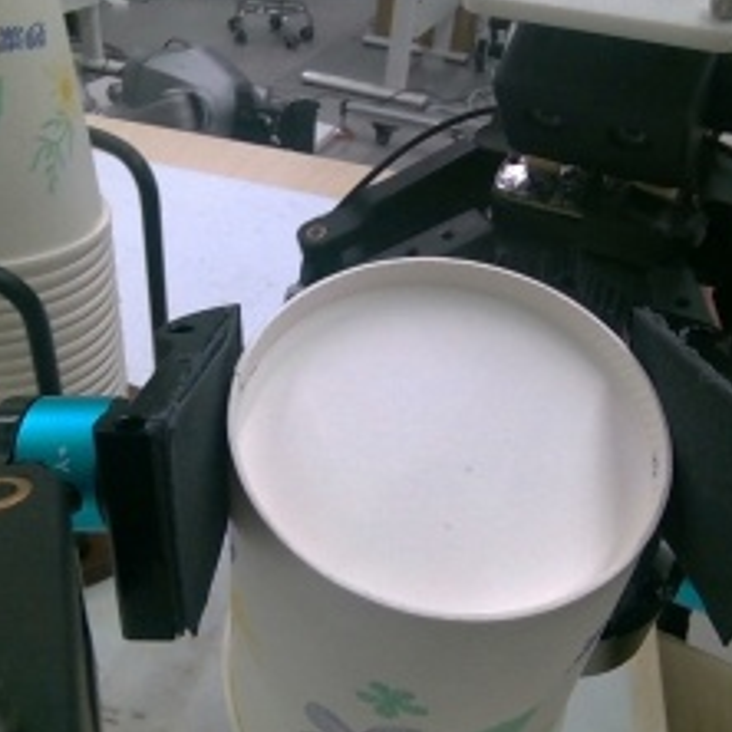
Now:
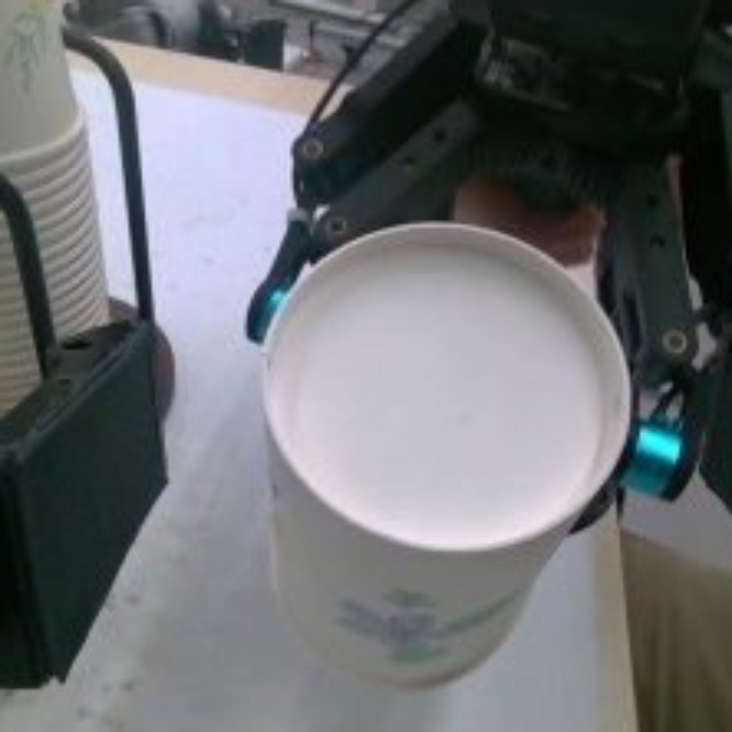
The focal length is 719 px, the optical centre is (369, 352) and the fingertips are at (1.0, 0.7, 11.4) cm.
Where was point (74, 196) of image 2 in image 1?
[93, 293]
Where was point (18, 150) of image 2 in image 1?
[38, 251]
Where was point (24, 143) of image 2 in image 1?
[45, 244]
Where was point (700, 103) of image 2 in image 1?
[720, 216]
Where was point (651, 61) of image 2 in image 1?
[656, 159]
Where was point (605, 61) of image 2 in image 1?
[613, 167]
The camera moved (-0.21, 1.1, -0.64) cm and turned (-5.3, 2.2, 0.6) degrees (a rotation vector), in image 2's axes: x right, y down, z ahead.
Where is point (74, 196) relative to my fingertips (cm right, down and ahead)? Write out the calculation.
Match in image 1: (93, 293)
Lens distortion: small
With the camera's turn undone = (93, 293) rotated by (5.3, -2.2, -0.6) degrees = (56, 227)
Disparity in y = 227 − 196 = 31 px
Pixels from centre = 227 − 352 = -125 px
Depth = (focal length × move down − pixels from centre × move ahead) ÷ disparity = (719 × 1.1 − (-125) × (-0.64)) ÷ 31 = (790.9 − 80) ÷ 31 = 710.9 ÷ 31 = 22.9 cm
Right of the camera = (x − centre x) × depth ÷ focal length = (74 − 369) × 22.9 ÷ 719 = -9.4 cm
Down from the camera = (y − centre y) × depth ÷ focal length = (196 − 352) × 22.9 ÷ 719 = -5.0 cm
Offset = (right, down, depth) − fingertips = (-9.4, -5.0, 22.9) − (1.0, 0.7, 11.4) = (-10.4, -5.7, 11.5) cm
Would the fingertips close on that exact spot? no
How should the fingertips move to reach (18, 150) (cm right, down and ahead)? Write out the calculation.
Match in image 1: (38, 251)
Lens distortion: small
With the camera's turn undone = (38, 251) rotated by (5.3, -2.2, -0.6) degrees = (-4, 183)
Disparity in y = 183 − 150 = 33 px
Pixels from centre = 183 − 352 = -169 px
Depth = (focal length × move down − pixels from centre × move ahead) ÷ disparity = (719 × 1.1 − (-169) × (-0.64)) ÷ 33 = (790.9 − 108.16) ÷ 33 = 682.74 ÷ 33 = 20.7 cm
Right of the camera = (x − centre x) × depth ÷ focal length = (18 − 369) × 20.7 ÷ 719 = -10.1 cm
Down from the camera = (y − centre y) × depth ÷ focal length = (150 − 352) × 20.7 ÷ 719 = -5.8 cm
Offset = (right, down, depth) − fingertips = (-10.1, -5.8, 20.7) − (1.0, 0.7, 11.4) = (-11.1, -6.5, 9.3) cm
Would the fingertips close on that exact spot? no
